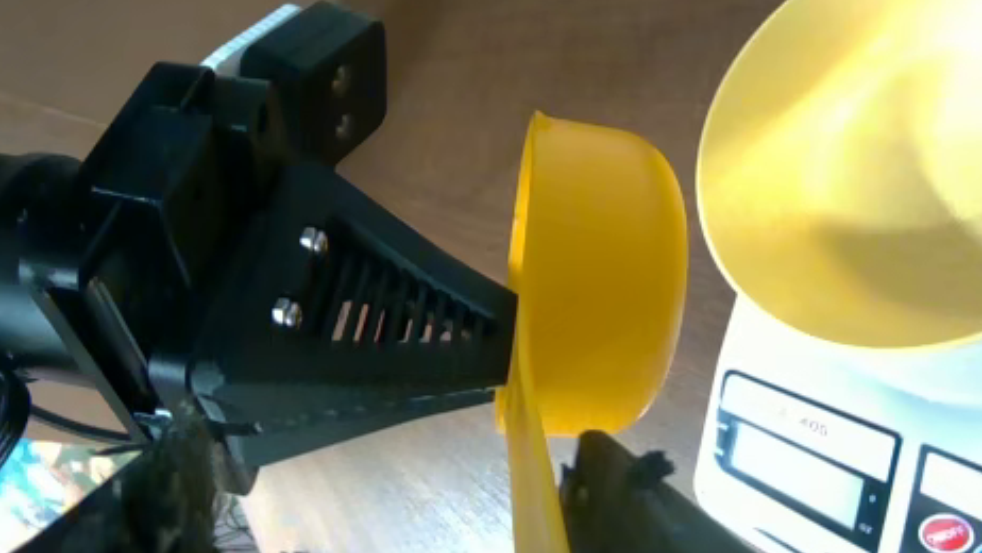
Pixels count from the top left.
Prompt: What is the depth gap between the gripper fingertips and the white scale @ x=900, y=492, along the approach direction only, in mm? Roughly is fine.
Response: It's 92 mm.

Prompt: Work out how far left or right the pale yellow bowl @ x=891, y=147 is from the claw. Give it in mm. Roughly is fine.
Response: I'd say 164 mm right.

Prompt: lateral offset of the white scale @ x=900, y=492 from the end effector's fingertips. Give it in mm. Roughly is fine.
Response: Looks like 163 mm right.

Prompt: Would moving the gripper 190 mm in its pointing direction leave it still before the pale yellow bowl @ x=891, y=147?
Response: No

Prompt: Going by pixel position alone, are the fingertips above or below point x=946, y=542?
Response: The fingertips appear above point x=946, y=542 in the 2D image.

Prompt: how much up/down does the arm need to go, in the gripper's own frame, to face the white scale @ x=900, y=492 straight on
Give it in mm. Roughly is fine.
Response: It's 104 mm down.

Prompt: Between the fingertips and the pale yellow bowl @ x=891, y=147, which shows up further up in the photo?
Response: In the photo, the pale yellow bowl @ x=891, y=147 appears further up.

